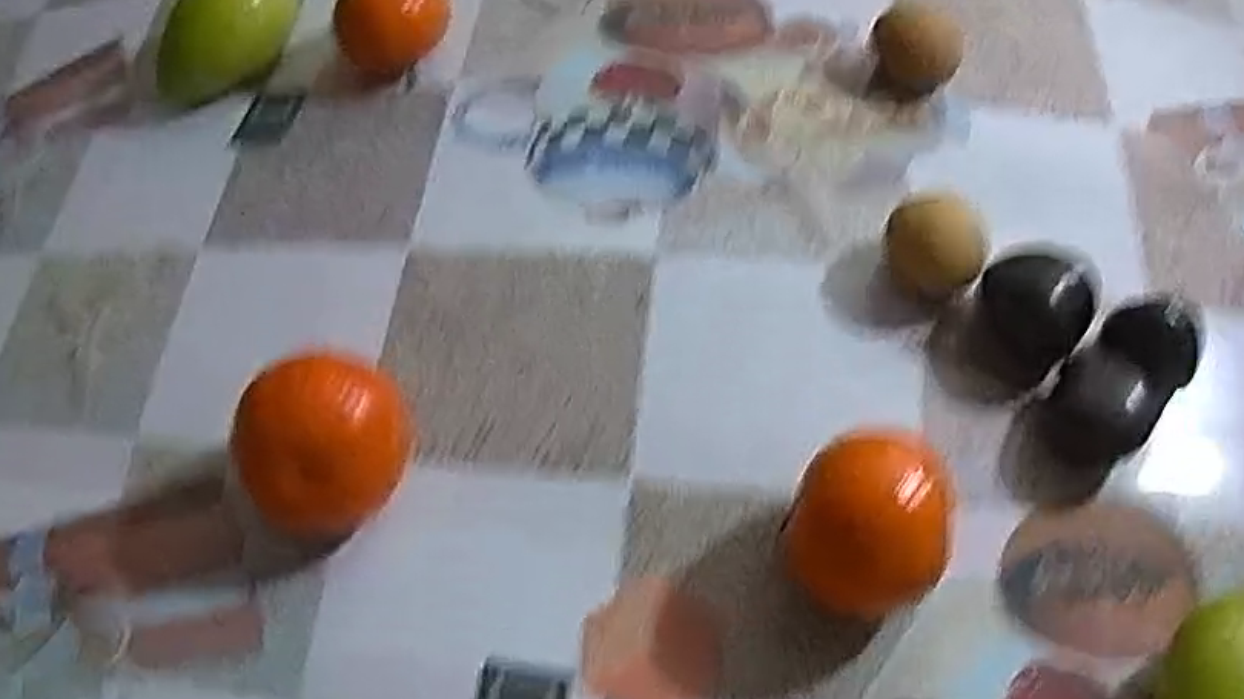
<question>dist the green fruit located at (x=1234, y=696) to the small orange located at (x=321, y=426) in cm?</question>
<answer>Roughly 19.2 cm</answer>
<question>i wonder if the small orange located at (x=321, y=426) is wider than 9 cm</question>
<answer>No</answer>
